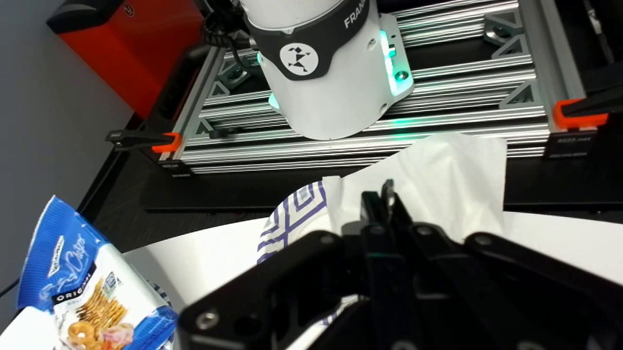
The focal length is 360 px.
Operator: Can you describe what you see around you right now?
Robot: My black gripper is reaching over a white surface holding a blue snack bag, a white napkin or paper, and a round item with a blue pattern. Behind them, the white base of a robot arm with glowing green lights stands on a frame of metal rails. Orange and black clamps are attached at both sides of the frame.
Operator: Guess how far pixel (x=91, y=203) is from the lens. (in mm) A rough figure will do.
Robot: 1724
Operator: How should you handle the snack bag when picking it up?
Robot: Gently, without crushing the contents.
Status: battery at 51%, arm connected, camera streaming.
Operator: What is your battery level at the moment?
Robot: My battery is at 51%.
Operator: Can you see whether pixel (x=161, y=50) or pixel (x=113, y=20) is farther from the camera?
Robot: pixel (x=161, y=50)
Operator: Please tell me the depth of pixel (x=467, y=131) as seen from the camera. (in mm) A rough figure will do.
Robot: 361
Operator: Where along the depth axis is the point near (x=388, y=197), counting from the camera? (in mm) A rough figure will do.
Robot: 159
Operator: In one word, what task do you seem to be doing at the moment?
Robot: Tidying
